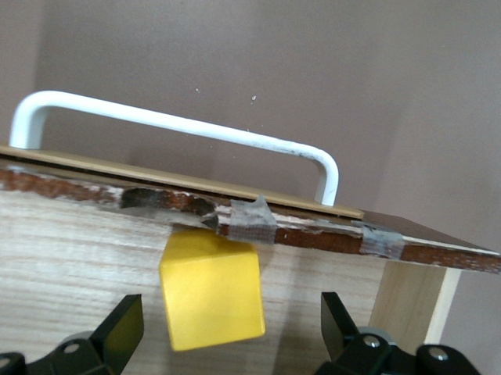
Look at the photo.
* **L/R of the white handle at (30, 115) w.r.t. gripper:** left
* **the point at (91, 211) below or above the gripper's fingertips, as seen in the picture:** above
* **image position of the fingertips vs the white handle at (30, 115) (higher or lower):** lower
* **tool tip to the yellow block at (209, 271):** 35 mm
